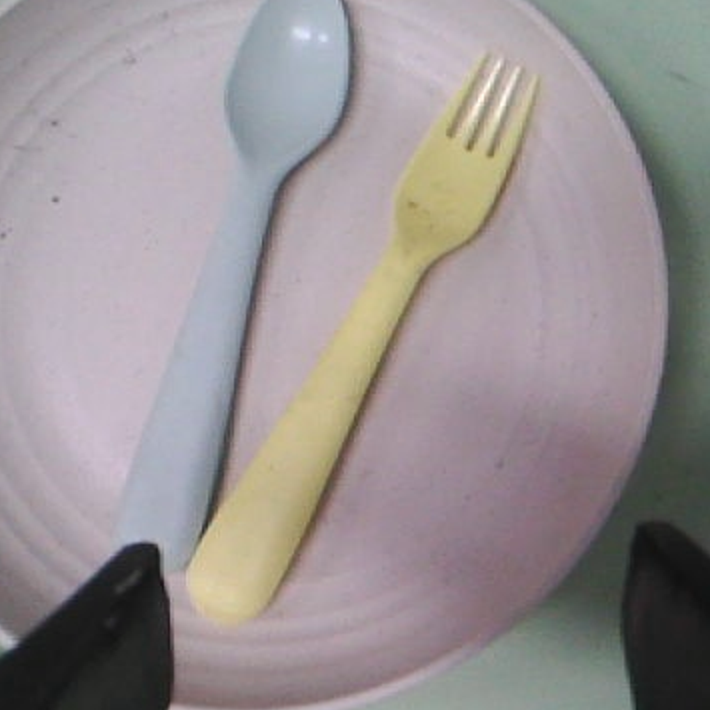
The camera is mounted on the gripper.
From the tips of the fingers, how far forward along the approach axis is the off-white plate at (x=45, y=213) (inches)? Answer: 6.5 inches from the fingertips.
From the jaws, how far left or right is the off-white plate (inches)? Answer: That's 3.9 inches left.
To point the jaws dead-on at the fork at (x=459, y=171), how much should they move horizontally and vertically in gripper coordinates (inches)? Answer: Move 0.5 inches right and 0.8 inches up.
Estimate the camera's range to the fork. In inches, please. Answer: 10.4 inches from the camera.
